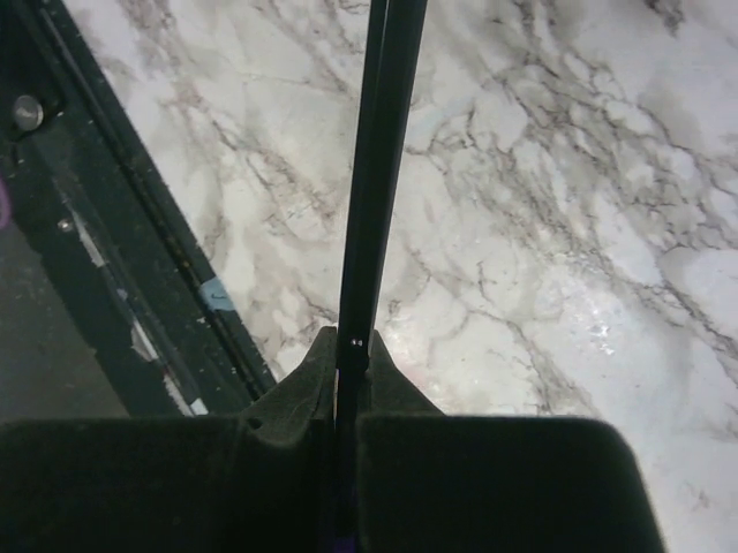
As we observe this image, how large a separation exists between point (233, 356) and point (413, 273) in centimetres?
17.9

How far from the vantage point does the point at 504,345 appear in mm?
344

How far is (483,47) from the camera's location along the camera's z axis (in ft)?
1.037

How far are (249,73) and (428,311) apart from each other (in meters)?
0.234

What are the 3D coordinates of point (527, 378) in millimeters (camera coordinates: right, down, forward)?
(119, 76, 344)

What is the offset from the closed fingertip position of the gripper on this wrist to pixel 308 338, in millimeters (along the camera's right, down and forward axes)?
(-47, 30, 229)

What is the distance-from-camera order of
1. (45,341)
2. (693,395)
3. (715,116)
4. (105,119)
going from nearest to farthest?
(715,116)
(693,395)
(105,119)
(45,341)

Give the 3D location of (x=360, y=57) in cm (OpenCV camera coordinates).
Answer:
(-0.9, -16.5, 33.4)

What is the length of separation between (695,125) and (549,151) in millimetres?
93

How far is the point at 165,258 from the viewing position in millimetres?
398

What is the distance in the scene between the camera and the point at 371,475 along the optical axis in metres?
0.032

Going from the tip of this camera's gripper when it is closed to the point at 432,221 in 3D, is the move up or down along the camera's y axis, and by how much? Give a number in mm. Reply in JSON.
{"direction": "up", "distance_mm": 63}

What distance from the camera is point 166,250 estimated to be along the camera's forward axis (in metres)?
0.398

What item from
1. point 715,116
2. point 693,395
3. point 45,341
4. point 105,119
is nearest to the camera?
point 715,116

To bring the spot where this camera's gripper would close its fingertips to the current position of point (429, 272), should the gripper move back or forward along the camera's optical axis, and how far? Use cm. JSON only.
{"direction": "forward", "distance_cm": 19.9}

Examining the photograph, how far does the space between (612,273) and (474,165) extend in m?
0.125

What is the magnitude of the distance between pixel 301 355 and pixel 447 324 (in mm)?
125

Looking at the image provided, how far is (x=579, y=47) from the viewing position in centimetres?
30.4

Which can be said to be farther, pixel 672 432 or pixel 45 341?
pixel 45 341

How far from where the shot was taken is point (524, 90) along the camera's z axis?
0.315 m

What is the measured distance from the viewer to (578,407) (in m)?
0.339

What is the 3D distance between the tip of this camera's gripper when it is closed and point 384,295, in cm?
21.0

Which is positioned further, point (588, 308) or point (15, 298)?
point (15, 298)

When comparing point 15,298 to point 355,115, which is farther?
point 15,298

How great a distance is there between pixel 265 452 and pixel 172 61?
40.8cm

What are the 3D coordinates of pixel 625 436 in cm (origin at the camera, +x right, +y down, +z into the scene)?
(19.0, 11.8, 33.5)

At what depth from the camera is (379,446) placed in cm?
3.3
